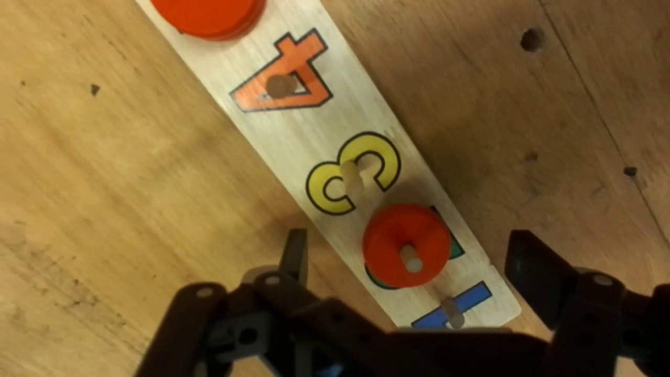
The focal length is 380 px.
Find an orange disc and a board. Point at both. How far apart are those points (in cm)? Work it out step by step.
Orange disc: pixel (405, 225), depth ≈ 15.8 cm
Board: pixel (326, 126), depth ≈ 16.2 cm
Gap in the image plane ≈ 5.3 cm
Depth gap = 16.2 - 15.8 = 0.4 cm
Straight-line distance = √(gap in the image plane² + depth gap²) = √(5.3² + 0.4²) = 5.3 cm
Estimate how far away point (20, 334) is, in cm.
19.1
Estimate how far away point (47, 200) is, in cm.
17.0
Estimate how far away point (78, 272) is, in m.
0.182
